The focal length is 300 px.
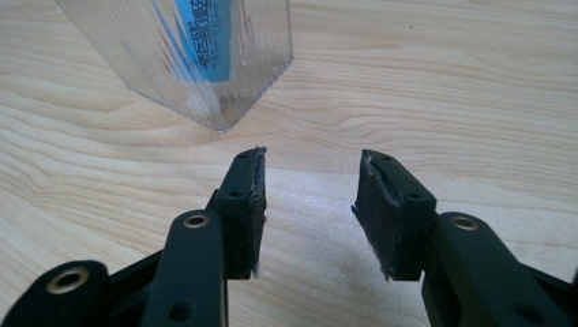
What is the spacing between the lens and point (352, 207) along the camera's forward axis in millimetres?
133

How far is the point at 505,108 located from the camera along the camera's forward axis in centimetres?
16.0

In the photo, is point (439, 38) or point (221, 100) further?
point (439, 38)

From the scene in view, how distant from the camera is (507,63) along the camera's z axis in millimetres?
178

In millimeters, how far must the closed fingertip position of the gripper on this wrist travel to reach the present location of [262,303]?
54

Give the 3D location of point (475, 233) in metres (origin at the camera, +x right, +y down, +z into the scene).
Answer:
(0.043, 0.016, 0.067)

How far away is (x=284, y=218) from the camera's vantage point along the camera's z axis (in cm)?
14.2

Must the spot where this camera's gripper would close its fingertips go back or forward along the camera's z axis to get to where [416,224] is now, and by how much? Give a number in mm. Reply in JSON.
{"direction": "back", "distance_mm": 37}

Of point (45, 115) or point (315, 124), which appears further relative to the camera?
point (45, 115)

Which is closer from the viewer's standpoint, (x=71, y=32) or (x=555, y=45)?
(x=555, y=45)

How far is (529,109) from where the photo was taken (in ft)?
0.516

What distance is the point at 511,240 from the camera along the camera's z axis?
0.403 ft

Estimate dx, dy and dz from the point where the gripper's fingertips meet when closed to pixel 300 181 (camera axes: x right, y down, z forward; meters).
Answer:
(-0.002, 0.001, 0.039)

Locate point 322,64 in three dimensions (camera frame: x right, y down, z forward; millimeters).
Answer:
(23, -67, 199)

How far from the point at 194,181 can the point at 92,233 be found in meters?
0.057

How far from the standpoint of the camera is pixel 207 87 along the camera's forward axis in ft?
0.491

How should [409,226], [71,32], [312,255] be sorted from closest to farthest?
[409,226] < [312,255] < [71,32]

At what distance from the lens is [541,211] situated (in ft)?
0.417

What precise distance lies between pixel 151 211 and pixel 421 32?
8.19 inches

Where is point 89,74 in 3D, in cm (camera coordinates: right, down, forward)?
(-15.6, -7.1, 23.1)

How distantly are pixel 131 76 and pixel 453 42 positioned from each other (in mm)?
212

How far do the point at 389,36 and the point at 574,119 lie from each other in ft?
0.379

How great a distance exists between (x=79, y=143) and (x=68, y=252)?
75 mm

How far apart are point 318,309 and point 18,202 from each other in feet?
0.589

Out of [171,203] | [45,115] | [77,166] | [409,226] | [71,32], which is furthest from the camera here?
[71,32]

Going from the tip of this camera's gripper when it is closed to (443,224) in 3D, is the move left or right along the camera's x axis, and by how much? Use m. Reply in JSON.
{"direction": "right", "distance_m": 0.028}

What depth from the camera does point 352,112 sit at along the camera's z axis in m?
0.172
